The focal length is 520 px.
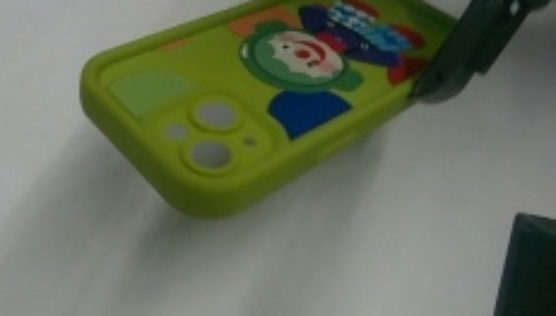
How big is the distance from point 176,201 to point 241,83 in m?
0.053

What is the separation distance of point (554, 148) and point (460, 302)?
110 mm

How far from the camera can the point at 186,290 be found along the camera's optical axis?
0.197 metres

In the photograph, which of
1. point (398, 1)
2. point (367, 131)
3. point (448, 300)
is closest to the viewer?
point (367, 131)

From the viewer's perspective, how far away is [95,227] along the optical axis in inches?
8.15

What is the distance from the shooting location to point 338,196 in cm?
23.9

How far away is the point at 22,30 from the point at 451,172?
23.7cm

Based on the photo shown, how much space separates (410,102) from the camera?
0.648 feet

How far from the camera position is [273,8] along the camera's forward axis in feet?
0.719

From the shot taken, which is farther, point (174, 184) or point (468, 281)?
point (468, 281)

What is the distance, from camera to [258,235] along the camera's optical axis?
219mm

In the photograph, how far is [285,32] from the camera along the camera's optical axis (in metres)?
0.209

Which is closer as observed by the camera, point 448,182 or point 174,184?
point 174,184

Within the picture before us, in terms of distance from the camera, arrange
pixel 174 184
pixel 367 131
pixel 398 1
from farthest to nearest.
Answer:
pixel 398 1 > pixel 367 131 > pixel 174 184

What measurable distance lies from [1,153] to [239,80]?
0.122 metres

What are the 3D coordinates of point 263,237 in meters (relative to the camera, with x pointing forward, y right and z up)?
(0.219, -0.007, -0.033)

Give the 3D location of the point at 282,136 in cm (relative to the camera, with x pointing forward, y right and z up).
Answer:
(16.8, 0.1, 0.7)

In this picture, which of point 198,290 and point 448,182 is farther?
point 448,182

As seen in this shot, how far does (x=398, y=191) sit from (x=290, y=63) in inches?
3.43

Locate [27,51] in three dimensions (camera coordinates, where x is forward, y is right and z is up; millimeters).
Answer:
(270, -135, 58)

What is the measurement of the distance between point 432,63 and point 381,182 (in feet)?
0.232

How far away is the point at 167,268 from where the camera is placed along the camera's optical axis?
201 millimetres

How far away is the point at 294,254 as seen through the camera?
216 mm
